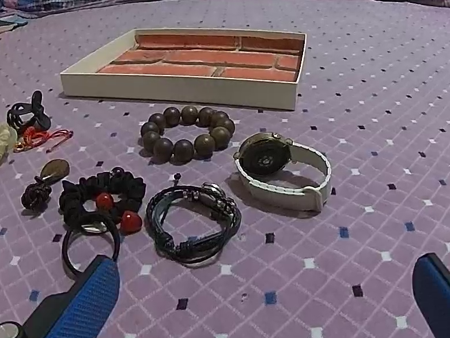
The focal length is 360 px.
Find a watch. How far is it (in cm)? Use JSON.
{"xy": [264, 154], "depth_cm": 29.1}
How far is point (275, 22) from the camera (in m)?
0.79
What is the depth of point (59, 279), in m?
0.20
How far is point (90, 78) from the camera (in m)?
0.43
